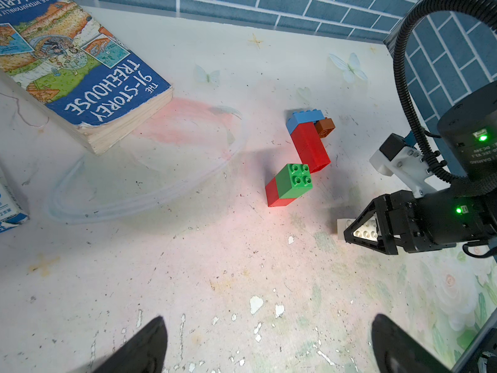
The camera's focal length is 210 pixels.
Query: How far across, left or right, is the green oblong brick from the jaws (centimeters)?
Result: Right: 3.0 cm.
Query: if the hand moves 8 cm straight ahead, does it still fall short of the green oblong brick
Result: Yes.
